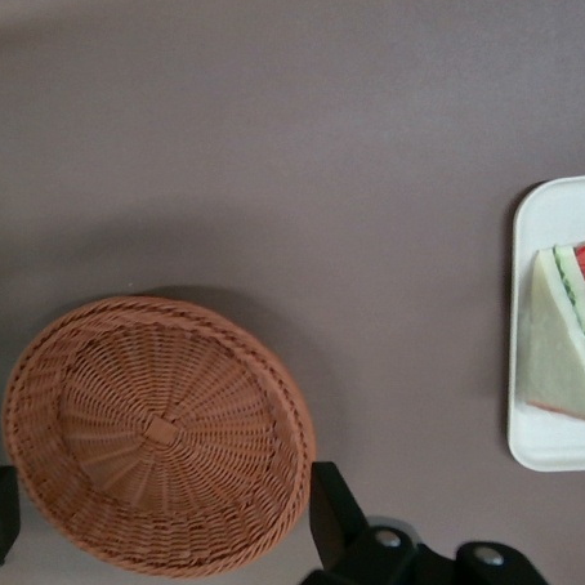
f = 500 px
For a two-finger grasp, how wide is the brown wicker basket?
Around 11.3 in.
